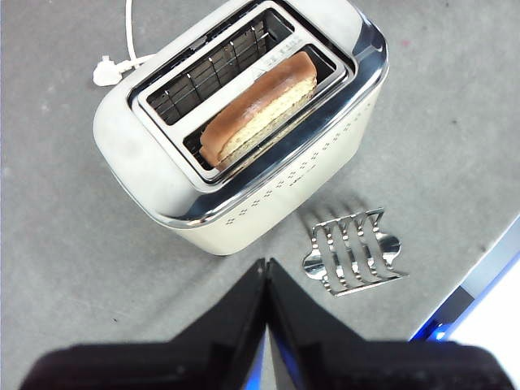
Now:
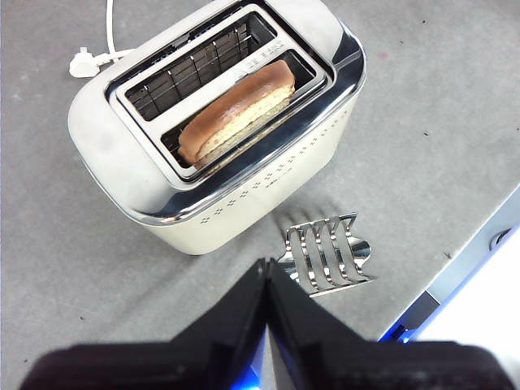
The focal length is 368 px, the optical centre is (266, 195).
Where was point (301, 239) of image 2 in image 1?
[328, 236]
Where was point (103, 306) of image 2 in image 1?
[135, 308]
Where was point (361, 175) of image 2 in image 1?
[387, 169]
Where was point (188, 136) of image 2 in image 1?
[209, 136]
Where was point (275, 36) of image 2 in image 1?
[292, 31]
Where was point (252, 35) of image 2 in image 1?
[269, 32]
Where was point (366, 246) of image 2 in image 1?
[396, 241]
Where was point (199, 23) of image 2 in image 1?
[216, 24]
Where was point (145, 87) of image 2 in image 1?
[165, 92]
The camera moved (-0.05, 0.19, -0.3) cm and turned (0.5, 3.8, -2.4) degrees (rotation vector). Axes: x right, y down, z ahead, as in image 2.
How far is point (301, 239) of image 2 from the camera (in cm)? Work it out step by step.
In image 1: (328, 236)
Lens distortion: small
Corrected for the turn = (328, 236) rotated by (-0.5, -3.8, 2.4) degrees = (301, 241)
Shift in y = 241 − 239 = 2 px, too small to triangulate
Depth ≈ 45.2 cm
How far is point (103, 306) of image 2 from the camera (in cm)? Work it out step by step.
In image 1: (135, 308)
Lens distortion: small
Corrected for the turn = (135, 308) rotated by (-0.5, -3.8, 2.4) degrees = (102, 308)
Shift in y = 308 − 306 = 2 px, too small to triangulate
Depth ≈ 43.0 cm
